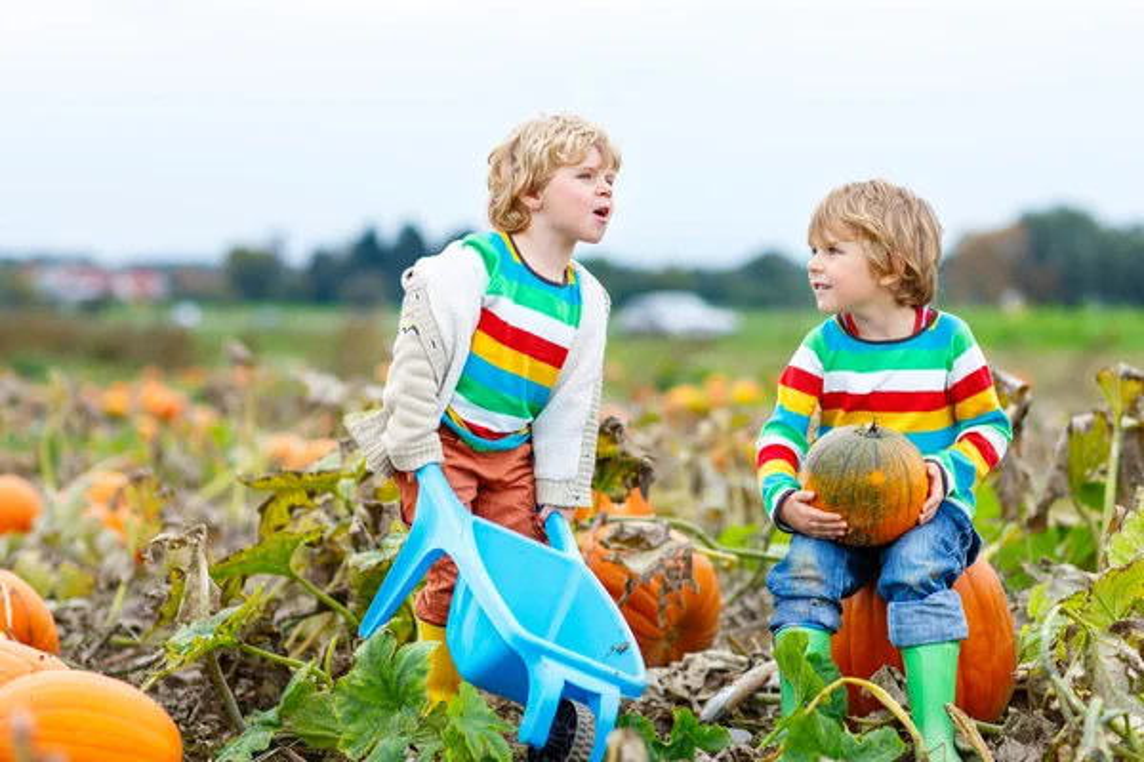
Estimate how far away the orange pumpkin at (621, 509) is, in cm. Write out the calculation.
Edges: (575, 514), (654, 508)
Actual size ~ 24.5 cm
Size in pixels = sqrt((654 - 575)**2 + (514 - 508)**2) = 79 px
Focal length ~ 1430 px
Distance from the camera = focal length * actual size / size in pixels = 1430 * 24.5 / 79 = 443.5 cm
